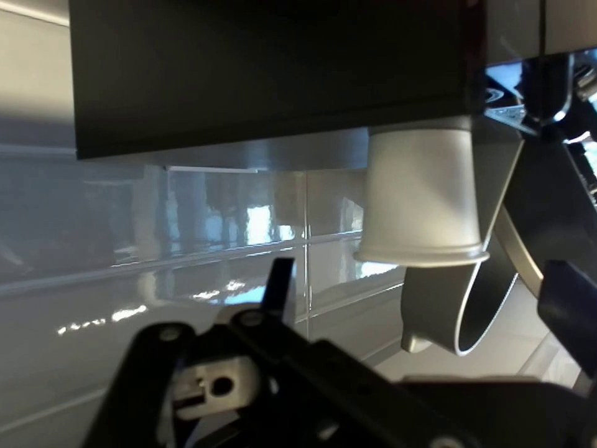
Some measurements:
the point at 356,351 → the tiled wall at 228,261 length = 345 mm.
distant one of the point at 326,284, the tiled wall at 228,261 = The point at 326,284.
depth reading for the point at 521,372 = 724 mm.
